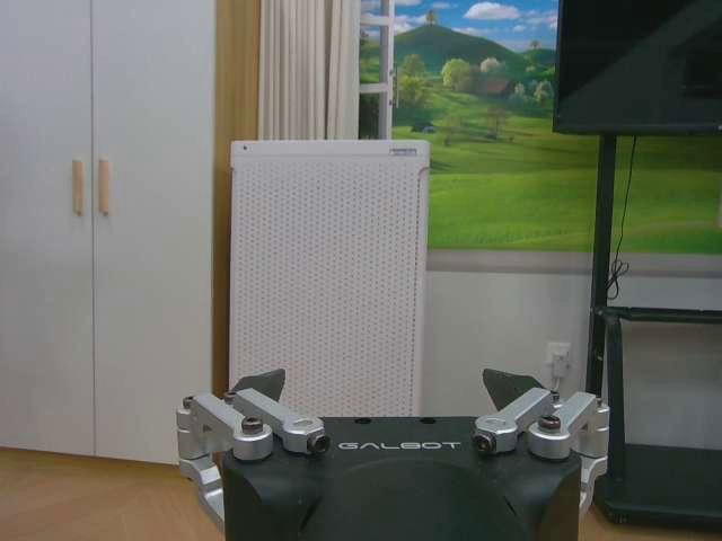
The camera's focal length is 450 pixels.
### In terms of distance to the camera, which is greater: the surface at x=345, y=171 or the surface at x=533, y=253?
The surface at x=533, y=253

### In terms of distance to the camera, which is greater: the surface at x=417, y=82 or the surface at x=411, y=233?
The surface at x=417, y=82

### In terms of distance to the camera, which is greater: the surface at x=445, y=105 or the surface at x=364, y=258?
The surface at x=445, y=105

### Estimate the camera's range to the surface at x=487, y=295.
1.67 m

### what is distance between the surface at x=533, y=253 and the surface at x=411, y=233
0.66 m

